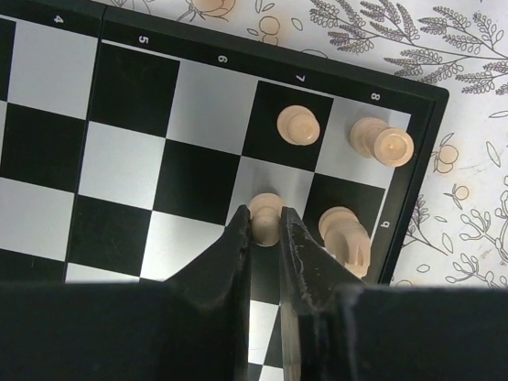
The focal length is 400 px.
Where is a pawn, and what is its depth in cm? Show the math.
Location: (381, 142)
Endpoints: (374, 157), (389, 126)
Apparent size = sqrt((389 - 374)^2 + (157 - 126)^2) = 34 px
Real size: about 1.2 cm
Distance from the camera = focal length * real size / apparent size = 400 * 1.2 / 34 = 14.1 cm
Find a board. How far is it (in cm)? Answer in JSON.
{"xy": [84, 151], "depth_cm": 16.2}
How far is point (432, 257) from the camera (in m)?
0.194
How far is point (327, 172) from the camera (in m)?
0.167
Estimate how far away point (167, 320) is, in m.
0.038
